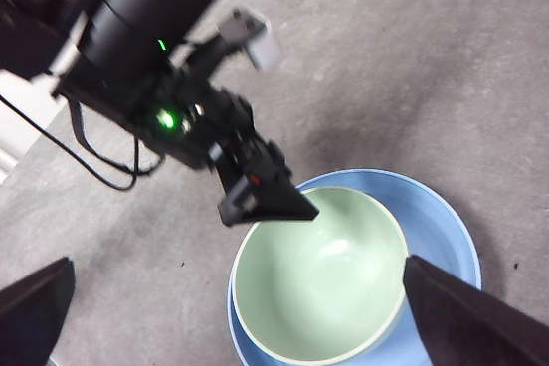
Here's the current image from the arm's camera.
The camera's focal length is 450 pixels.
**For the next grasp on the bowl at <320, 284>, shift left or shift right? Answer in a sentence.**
To bring the tool in line with the bowl at <320, 284>, nudge it right.

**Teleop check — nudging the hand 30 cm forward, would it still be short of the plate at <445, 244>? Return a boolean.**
false

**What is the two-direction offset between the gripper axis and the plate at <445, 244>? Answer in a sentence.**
To center the plate at <445, 244> on the tool axis, the gripper moves 15.5 cm to the right and 10.8 cm down.

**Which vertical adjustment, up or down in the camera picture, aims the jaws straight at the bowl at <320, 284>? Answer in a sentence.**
Aiming the end effector at the bowl at <320, 284> requires, in the camera image, a move down.

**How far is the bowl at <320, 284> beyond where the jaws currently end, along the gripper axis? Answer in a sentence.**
Projected onto the approach axis, the distance from the fingertips to the bowl at <320, 284> comes to 20.3 cm.

